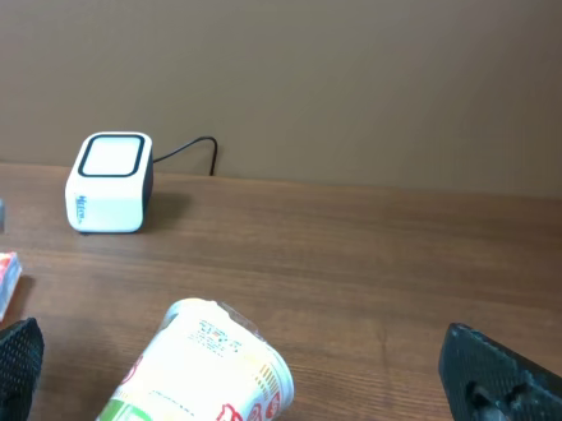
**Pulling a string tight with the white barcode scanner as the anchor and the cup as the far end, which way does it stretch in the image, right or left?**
Right.

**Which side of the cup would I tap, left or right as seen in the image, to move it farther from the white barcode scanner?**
Left.

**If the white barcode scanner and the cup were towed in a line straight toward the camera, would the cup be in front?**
Yes.

